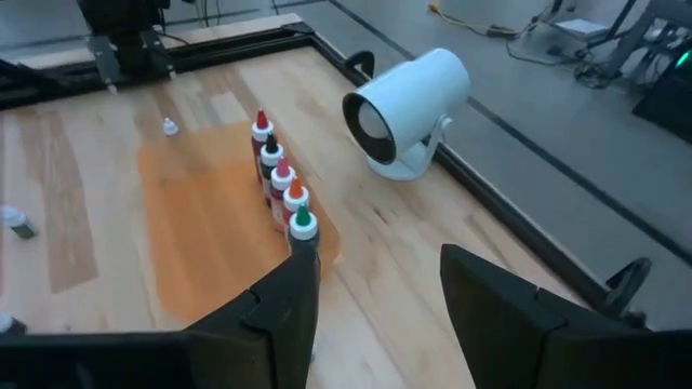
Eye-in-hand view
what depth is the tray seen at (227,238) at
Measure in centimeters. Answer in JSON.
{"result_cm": 44.6}
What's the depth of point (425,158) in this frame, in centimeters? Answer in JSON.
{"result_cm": 52.3}
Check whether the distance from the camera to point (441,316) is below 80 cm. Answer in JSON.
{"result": true}
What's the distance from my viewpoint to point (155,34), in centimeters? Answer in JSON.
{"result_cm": 65.9}
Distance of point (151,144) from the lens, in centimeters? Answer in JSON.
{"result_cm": 55.1}
